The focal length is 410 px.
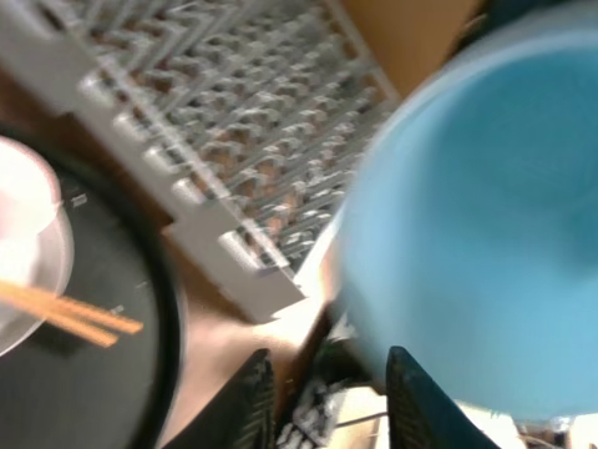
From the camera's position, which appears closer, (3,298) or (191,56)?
(3,298)

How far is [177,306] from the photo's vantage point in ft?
1.386

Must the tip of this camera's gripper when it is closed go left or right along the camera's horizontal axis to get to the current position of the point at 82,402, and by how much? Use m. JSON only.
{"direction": "left", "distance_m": 0.190}

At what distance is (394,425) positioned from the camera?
0.083m

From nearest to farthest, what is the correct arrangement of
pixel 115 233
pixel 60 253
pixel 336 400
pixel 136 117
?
pixel 60 253 < pixel 136 117 < pixel 115 233 < pixel 336 400

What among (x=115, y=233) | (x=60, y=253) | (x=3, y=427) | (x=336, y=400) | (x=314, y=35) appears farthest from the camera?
(x=314, y=35)

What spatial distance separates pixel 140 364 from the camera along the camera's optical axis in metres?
0.398

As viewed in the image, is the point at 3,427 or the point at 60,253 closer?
the point at 3,427

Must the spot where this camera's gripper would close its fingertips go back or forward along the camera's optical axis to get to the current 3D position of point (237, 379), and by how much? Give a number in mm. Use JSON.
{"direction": "back", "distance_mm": 18}

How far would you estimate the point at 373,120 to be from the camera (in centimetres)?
73.0

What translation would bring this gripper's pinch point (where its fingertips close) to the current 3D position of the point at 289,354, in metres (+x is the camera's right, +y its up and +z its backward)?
(-0.018, -0.135, -0.432)

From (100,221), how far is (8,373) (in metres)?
0.147

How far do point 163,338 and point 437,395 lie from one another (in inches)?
15.55

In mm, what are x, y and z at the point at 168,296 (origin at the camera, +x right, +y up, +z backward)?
(-132, -73, -426)

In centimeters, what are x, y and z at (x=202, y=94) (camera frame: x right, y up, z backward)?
(-12.3, 16.8, -53.5)

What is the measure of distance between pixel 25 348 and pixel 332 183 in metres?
0.443

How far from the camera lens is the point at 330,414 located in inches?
19.82

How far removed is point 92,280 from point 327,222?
31.1cm

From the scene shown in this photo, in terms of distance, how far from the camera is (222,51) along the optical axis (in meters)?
0.581

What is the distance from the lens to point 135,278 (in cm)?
41.9

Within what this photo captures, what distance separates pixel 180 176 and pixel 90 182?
3.33 inches

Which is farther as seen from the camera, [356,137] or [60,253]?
[356,137]

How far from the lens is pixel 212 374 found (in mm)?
447

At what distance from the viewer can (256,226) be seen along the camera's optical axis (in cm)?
53.7

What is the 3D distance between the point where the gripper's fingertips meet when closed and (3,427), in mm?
341

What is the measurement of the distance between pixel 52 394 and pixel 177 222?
7.37 inches

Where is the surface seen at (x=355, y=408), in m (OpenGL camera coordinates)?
(0.077, -0.248, -0.540)
